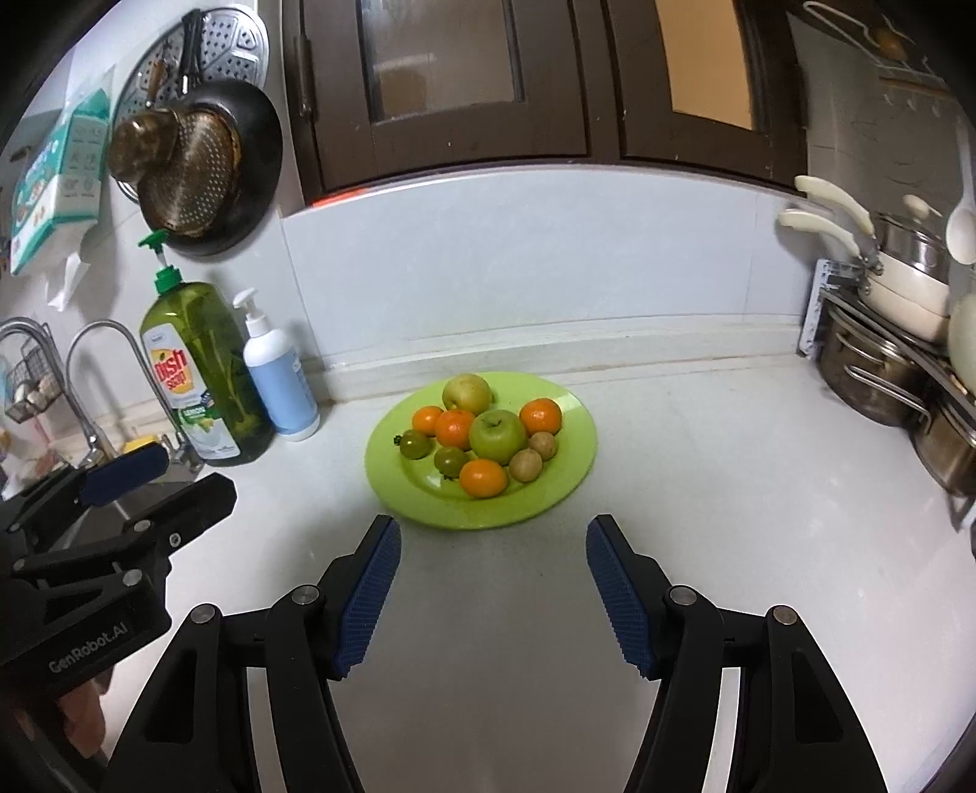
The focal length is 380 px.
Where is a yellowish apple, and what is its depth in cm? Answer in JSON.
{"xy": [467, 394], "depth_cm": 36.7}
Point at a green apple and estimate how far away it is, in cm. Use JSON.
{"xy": [498, 437], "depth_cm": 30.9}
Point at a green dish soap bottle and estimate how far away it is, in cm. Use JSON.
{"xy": [199, 379], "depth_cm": 30.5}
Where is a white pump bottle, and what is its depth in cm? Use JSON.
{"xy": [278, 379], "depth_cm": 35.4}
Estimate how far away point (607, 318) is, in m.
0.438
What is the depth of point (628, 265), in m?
0.396
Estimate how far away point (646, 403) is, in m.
0.396
